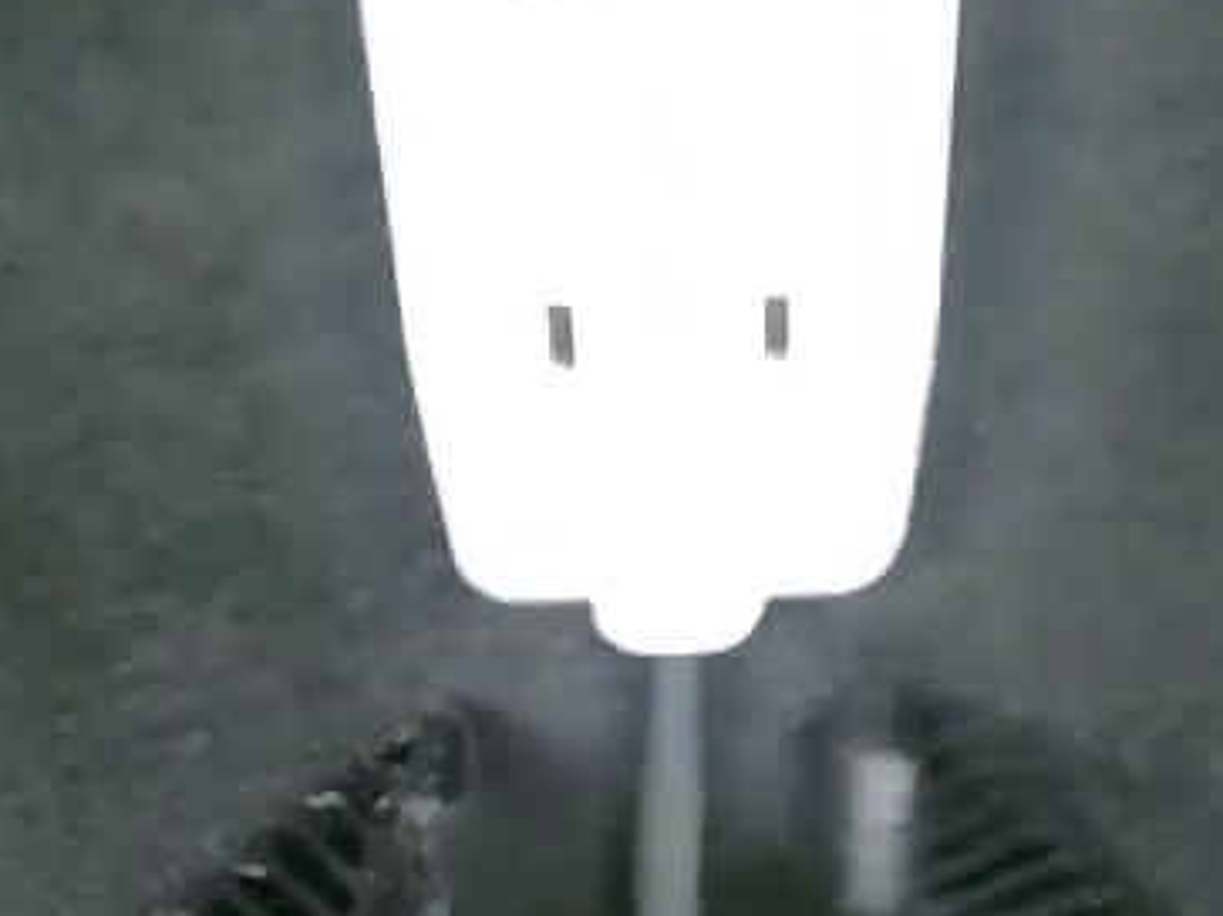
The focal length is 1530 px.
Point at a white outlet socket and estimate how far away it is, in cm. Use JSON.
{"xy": [651, 173], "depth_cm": 9.5}
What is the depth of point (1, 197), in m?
0.102
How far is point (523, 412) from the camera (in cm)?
10.2
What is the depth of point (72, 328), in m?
0.106
